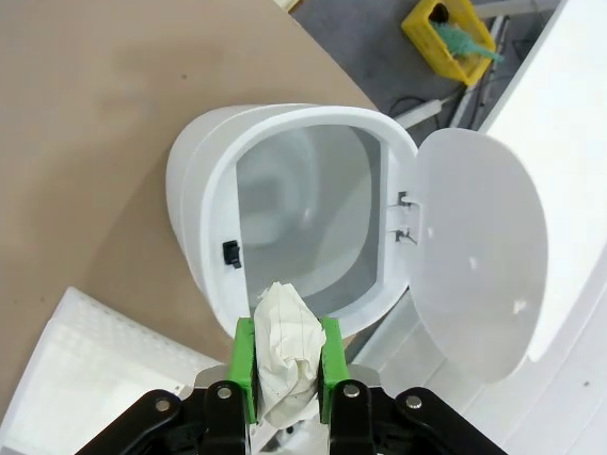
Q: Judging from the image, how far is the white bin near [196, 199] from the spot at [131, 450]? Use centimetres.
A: 11.9 centimetres
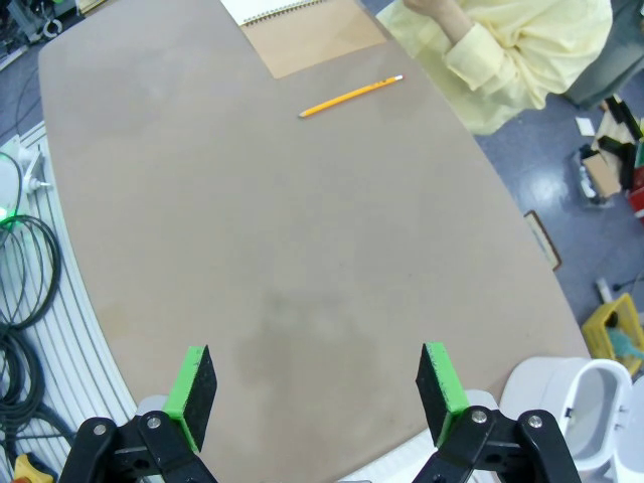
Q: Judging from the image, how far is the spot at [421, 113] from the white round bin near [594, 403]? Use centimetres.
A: 49.1 centimetres
